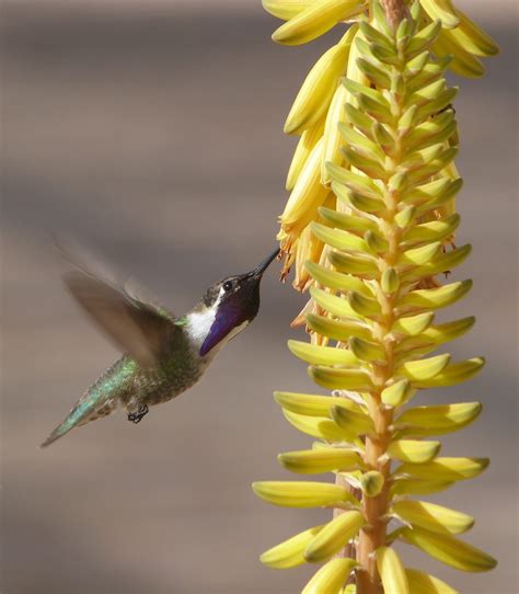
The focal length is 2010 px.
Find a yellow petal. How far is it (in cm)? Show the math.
Pixel: (301, 493)
Edges: (253, 490), (356, 500)
Size in pixels = √((356 - 253)² + (500 - 490)²) = 103 px
True size ≈ 2.4 cm
Depth = focal length · true size / size in pixels = 2010 · 2.4 / 103 = 46.8 cm
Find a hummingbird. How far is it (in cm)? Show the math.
Pixel: (156, 340)
Edges: (42, 445), (278, 252)
Size in pixels = √((278 - 42)² + (445 - 252)²) = 305 px
True size ≈ 9.9 cm
Depth = focal length · true size / size in pixels = 2010 · 9.9 / 305 = 65.2 cm
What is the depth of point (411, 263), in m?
0.46
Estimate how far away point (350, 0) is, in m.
0.51
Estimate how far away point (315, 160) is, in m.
0.51
